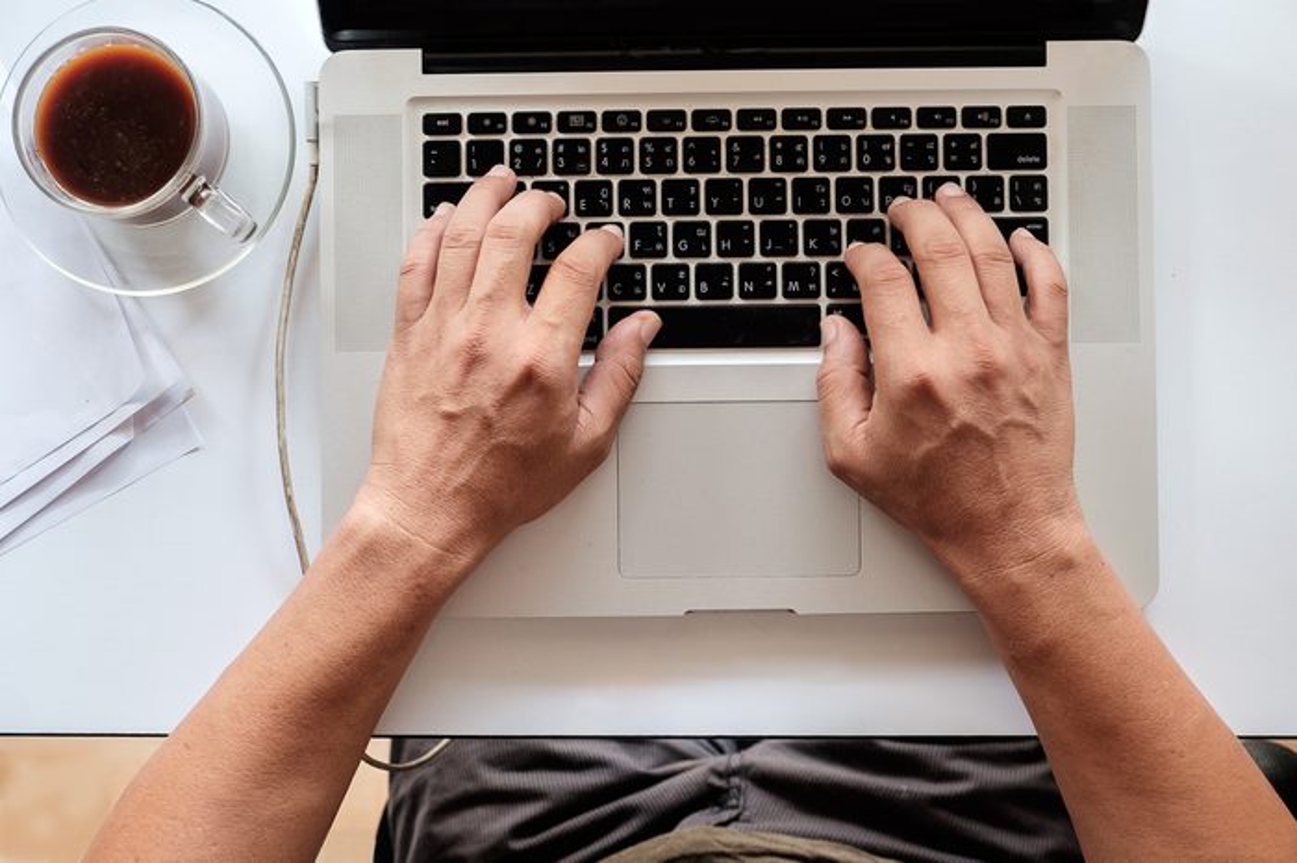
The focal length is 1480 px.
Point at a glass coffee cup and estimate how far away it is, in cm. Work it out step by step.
Position in the image: (125, 132)
Edges: (30, 69), (256, 226)
Apparent size = sqrt((256 - 30)**2 + (226 - 69)**2) = 275 px
True size ~ 11.9 cm
Distance from the camera = focal length * true size / apparent size = 1480 * 11.9 / 275 = 64.0 cm
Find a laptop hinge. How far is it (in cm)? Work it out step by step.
Position in the image: (734, 60)
Edges: (423, 65), (1040, 54)
Apparent size = sqrt((1040 - 423)**2 + (65 - 54)**2) = 617 px
True size ~ 27.0 cm
Distance from the camera = focal length * true size / apparent size = 1480 * 27.0 / 617 = 64.8 cm
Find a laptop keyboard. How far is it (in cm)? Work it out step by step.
Position in the image: (745, 199)
Edges: (428, 210), (1045, 193)
Apparent size = sqrt((1045 - 428)**2 + (210 - 193)**2) = 617 px
True size ~ 26.8 cm
Distance from the camera = focal length * true size / apparent size = 1480 * 26.8 / 617 = 64.3 cm
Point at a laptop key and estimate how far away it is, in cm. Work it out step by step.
Position in the image: (732, 326)
Edges: (608, 321), (818, 328)
Apparent size = sqrt((818 - 608)**2 + (328 - 321)**2) = 210 px
True size ~ 9.1 cm
Distance from the camera = focal length * true size / apparent size = 1480 * 9.1 / 210 = 64.1 cm
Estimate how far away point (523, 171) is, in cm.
64.6
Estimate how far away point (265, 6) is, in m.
0.68
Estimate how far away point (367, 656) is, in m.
0.61
